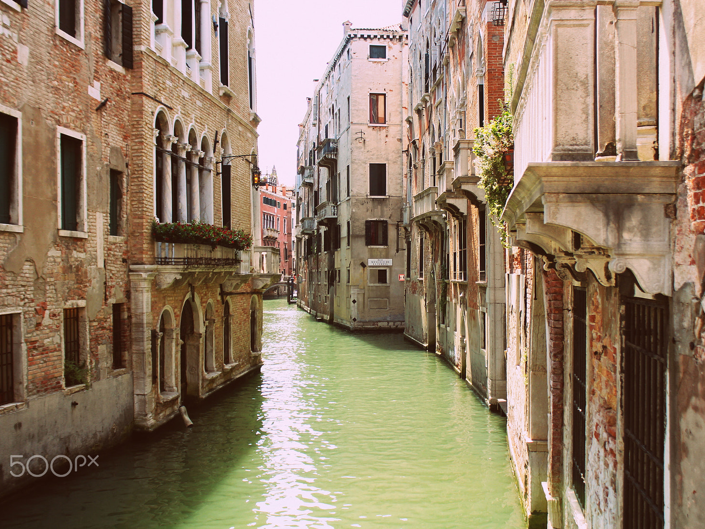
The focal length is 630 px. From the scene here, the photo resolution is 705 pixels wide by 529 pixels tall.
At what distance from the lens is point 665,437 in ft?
9.49

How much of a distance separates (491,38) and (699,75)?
10891mm

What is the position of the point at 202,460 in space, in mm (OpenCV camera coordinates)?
(-2330, 3037, 9822)

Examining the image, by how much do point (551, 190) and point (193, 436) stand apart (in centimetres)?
944

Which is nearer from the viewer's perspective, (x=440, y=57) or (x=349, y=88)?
(x=440, y=57)

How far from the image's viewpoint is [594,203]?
3084 mm

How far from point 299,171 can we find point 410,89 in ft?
87.2

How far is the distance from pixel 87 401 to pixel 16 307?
7.01 ft

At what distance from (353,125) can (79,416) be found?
22807 millimetres

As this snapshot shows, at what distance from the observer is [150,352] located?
10935mm

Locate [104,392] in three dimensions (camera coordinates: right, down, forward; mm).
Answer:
(-3862, 1989, 9887)

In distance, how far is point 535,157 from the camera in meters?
4.20

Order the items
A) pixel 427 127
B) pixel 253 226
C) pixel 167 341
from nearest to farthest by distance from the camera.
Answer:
pixel 167 341
pixel 253 226
pixel 427 127

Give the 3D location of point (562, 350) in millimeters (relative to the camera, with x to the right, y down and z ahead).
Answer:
(1981, 815, 5909)

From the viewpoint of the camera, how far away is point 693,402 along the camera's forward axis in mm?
2590

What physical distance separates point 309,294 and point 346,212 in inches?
577

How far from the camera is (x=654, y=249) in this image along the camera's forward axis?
2916 mm

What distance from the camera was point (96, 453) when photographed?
9.62 m

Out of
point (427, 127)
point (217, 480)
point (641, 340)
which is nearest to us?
point (641, 340)

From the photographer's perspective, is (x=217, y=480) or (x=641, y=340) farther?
(x=217, y=480)

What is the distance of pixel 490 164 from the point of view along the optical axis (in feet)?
26.5

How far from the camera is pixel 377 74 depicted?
30218 mm
